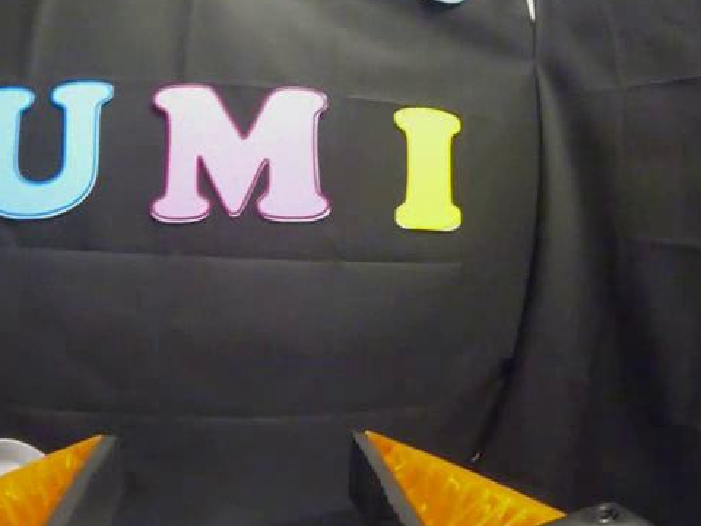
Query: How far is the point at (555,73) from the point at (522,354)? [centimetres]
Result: It's about 80.1 cm.
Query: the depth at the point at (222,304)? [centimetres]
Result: It's 88.6 cm away.
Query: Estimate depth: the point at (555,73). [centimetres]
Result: The depth is 103.1 cm.
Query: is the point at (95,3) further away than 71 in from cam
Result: no
